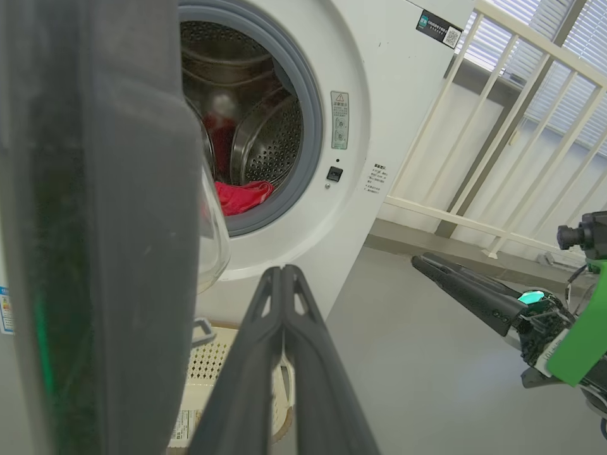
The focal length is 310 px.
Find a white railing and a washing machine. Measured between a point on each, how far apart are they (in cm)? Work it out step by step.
White railing: at (518, 213), depth ≈ 133.1 cm
Washing machine: at (315, 71), depth ≈ 40.8 cm
Difference across the image ≈ 97.7 cm
Depth difference = 133.1 − 40.8 = 92.3 cm
Distance = √(difference across the image² + depth difference²) = √(97.7² + 92.3²) = 134.4 cm
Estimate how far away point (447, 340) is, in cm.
94.3
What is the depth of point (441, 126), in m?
1.28
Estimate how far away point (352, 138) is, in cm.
45.8
